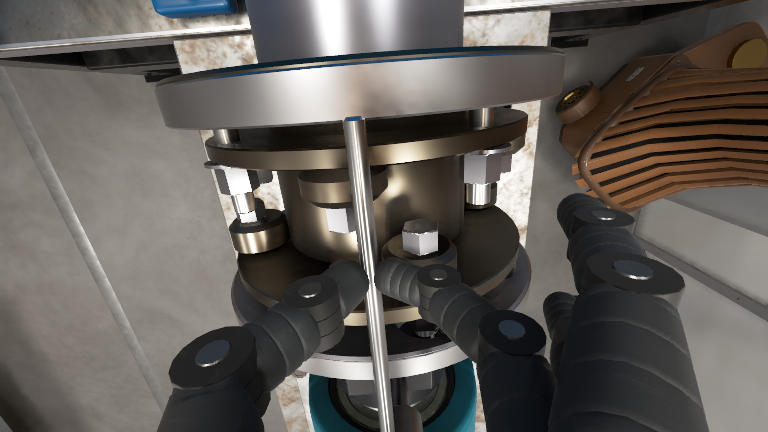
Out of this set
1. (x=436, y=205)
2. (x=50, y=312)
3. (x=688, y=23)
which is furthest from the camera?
(x=50, y=312)

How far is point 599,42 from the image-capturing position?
111.6 cm

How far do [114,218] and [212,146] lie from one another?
4.985ft

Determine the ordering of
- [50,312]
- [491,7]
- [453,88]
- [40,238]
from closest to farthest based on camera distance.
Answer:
[453,88]
[491,7]
[40,238]
[50,312]

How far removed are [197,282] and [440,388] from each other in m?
1.43

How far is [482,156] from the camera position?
0.557 feet

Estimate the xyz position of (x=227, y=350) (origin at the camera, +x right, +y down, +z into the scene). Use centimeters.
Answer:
(-4.2, 3.6, 8.3)

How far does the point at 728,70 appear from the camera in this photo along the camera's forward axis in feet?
2.59

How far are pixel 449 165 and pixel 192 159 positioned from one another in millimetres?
1297

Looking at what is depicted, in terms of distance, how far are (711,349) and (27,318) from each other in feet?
9.50

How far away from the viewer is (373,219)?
0.12 meters

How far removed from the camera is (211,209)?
1.30 m

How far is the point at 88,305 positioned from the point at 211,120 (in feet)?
6.29

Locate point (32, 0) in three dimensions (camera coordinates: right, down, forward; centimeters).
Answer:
(-49.8, -30.5, 43.9)

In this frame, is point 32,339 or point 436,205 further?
point 32,339

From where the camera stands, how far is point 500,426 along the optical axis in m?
0.07

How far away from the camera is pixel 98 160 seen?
3.958 ft

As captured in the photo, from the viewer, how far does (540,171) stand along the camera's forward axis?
1.29 meters

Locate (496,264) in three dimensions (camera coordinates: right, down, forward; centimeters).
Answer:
(7.7, 3.3, 21.1)

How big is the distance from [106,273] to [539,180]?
194.9 centimetres

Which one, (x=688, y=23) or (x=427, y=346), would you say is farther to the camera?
(x=688, y=23)

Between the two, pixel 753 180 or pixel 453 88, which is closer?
pixel 453 88

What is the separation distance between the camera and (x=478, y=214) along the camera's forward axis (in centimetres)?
29.2
